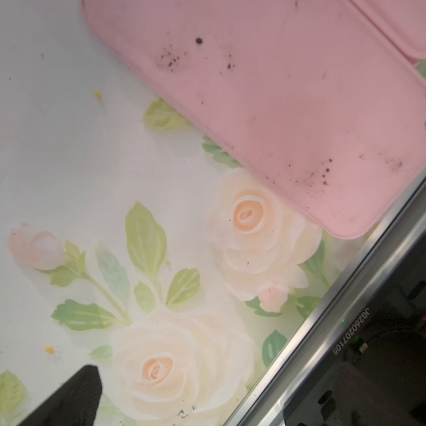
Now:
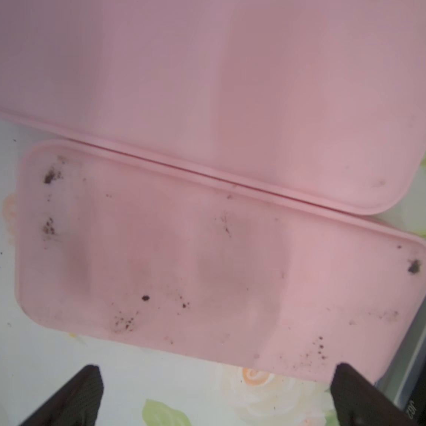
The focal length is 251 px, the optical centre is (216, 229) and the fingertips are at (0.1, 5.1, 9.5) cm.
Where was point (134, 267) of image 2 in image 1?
[202, 3]
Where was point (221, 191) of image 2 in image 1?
out of view
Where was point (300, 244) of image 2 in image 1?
[350, 51]
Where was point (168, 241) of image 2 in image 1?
out of view
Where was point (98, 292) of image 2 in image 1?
[160, 15]
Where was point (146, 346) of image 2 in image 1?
[177, 98]
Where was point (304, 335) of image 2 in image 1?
[317, 151]
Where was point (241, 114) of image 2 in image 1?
out of view
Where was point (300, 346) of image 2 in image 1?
[310, 161]
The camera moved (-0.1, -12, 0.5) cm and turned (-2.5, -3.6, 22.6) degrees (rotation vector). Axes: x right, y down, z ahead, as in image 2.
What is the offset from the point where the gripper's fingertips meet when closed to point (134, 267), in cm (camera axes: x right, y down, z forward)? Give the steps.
Same point in image 1: (202, 3)
Lens distortion: small
Corrected for the turn = (202, 3) rotated by (2.5, 3.6, -22.6) degrees = (127, 6)
Shift in y = 6 − 267 = -261 px
Pixels from centre = 6 − 229 = -223 px
Depth = (focal length × move down − pixels from centre × move ahead) ÷ shift = (251 × (-12) − (-223) × 0.5) ÷ (-261) = (-3012 − (-111.5)) ÷ (-261) = -2900.5 ÷ (-261) = 11.1 cm
Right of the camera = (x − centre x) × depth ÷ focal length = (134 − 216) × 11.1 ÷ 251 = -3.6 cm
Down from the camera = (y − centre y) × depth ÷ focal length = (267 − 229) × 11.1 ÷ 251 = 1.7 cm
Offset = (right, down, depth) − fingertips = (-3.6, 1.7, 11.1) − (0.1, 5.1, 9.5) = (-3.7, -3.4, 1.6) cm
Between the fingers? no
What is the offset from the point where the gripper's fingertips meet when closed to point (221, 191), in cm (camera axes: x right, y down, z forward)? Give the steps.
Same point in image 1: out of view, so can't triangulate
Depth by eye ≈ 10.7 cm
Right of the camera = (x − centre x) × depth ÷ focal length = (221 − 216) × 10.7 ÷ 251 = 0.2 cm
Down from the camera = (y − centre y) × depth ÷ focal length = (191 − 229) × 10.7 ÷ 251 = -1.6 cm
Offset = (right, down, depth) − fingertips = (0.2, -1.6, 10.7) − (0.1, 5.1, 9.5) = (0.1, -6.7, 1.2) cm
Between the fingers? no
